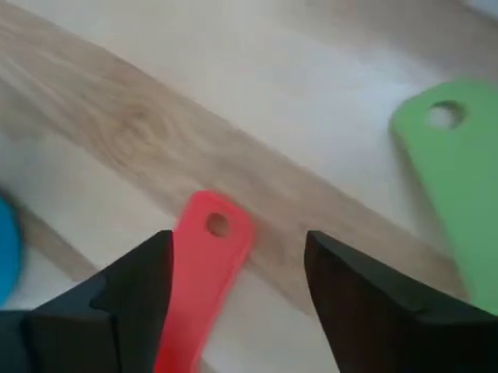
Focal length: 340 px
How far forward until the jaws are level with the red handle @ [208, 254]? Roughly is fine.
The fingertips would come level with the red handle @ [208, 254] after a forward move of 3 cm.
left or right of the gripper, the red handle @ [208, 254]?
To reach the red handle @ [208, 254], the hand has to go left.
